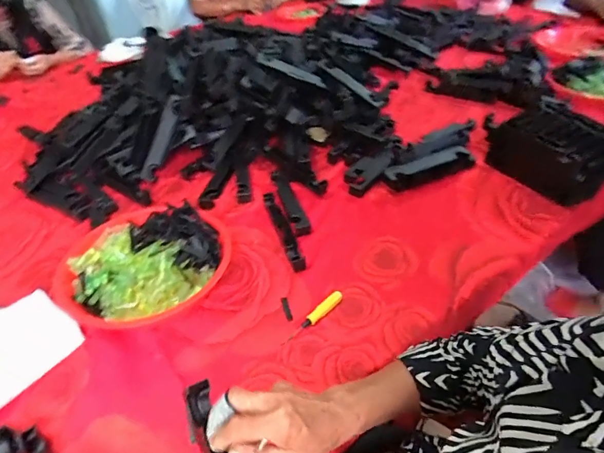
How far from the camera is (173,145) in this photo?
923 mm

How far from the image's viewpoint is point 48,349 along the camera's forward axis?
559 millimetres

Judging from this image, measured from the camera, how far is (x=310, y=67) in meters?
0.998

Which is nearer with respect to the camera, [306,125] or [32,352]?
[32,352]

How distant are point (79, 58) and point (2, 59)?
0.339 metres

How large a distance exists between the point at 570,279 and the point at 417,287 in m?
0.881

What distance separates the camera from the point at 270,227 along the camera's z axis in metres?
0.744

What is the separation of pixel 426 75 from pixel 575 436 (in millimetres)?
1167

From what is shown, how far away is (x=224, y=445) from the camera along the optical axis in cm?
36.4

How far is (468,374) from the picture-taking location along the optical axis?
43.1cm

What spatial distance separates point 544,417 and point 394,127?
829 mm

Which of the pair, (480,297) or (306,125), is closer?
(480,297)

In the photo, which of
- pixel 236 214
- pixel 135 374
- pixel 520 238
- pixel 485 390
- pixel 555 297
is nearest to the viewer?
pixel 485 390

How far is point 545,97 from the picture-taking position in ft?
3.059

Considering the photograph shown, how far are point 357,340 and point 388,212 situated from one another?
0.277 metres

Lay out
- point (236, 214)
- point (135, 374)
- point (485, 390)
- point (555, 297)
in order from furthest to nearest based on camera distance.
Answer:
point (555, 297), point (236, 214), point (135, 374), point (485, 390)

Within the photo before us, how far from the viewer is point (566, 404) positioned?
0.838 ft

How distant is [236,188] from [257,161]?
0.464 ft

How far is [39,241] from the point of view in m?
0.777

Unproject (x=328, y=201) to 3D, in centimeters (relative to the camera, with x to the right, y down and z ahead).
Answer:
(5.5, -5.2, 81.1)

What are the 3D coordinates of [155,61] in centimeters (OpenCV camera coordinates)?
(-34.3, -38.8, 92.7)

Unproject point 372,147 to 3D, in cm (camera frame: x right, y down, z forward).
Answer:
(15.7, -17.8, 88.4)

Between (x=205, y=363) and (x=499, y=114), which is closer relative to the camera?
(x=205, y=363)
